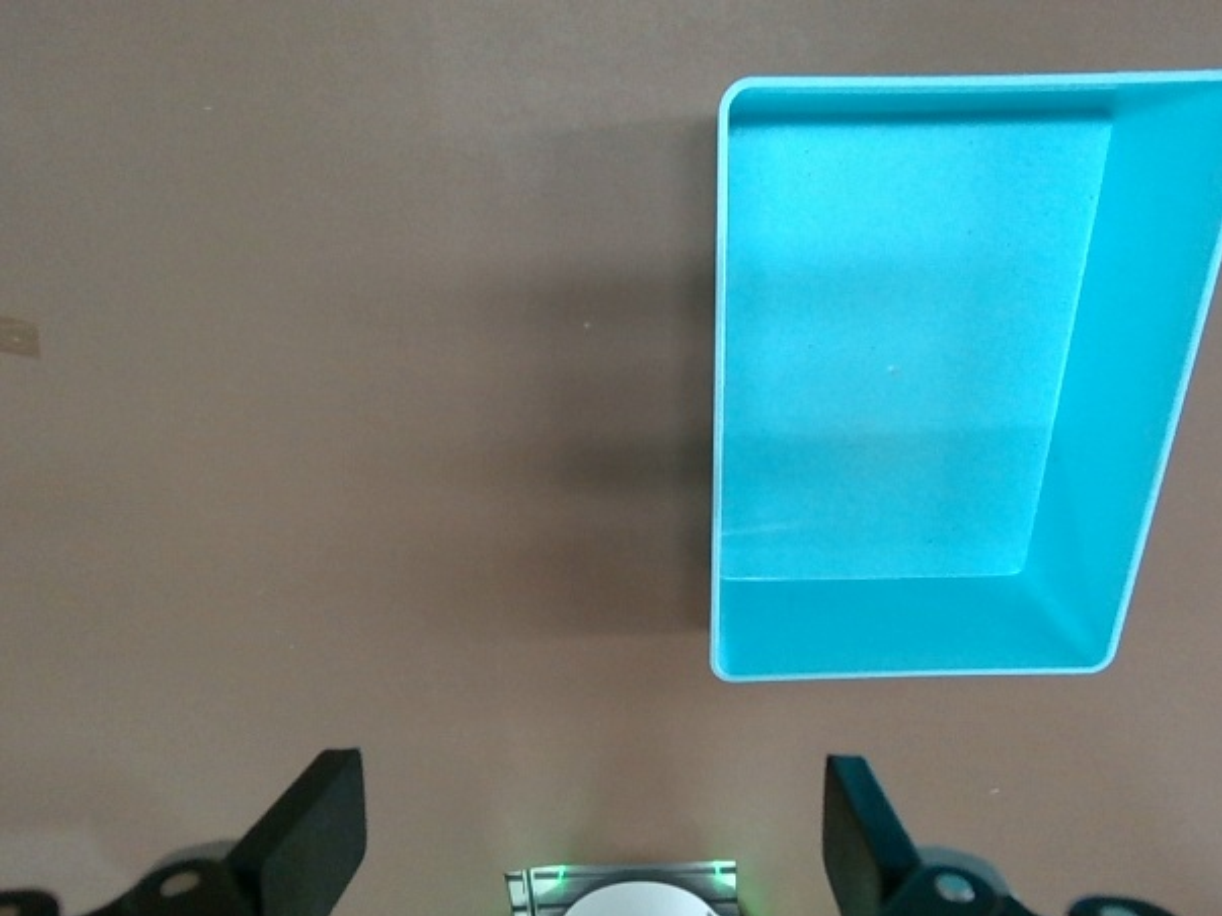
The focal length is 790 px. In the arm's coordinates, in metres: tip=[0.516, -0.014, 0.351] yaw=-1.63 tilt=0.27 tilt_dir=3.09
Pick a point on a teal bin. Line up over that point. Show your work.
Teal bin: pixel (720, 406)
Going straight down, the gripper lands at: (627, 376)
Offset right in the image ~ 0.049 m
Offset up in the image ~ 0.007 m (measured in the arm's xy plane; from this camera angle, the point appears below the landing spot)
Image right, in the arm's axes = (cos(yaw), sin(yaw)) = (cos(-1.63), sin(-1.63)) = (-0.059, -0.998)
Image up, in the arm's axes = (-sin(yaw), cos(yaw)) = (0.998, -0.059)
Move = offset right * image right + offset up * image up = 0.049 * (-0.059, -0.998) + 0.007 * (0.998, -0.059) = (0.004, -0.049) m
Target = tip + move = (0.516, -0.014) + (0.004, -0.049) = (0.520, -0.063) m
Length of the move = sqrt(0.004**2 + (-0.049)**2) = 0.049 m
Lined up before moving (within 0.02 m)? 0.049 >= 0.02, so no
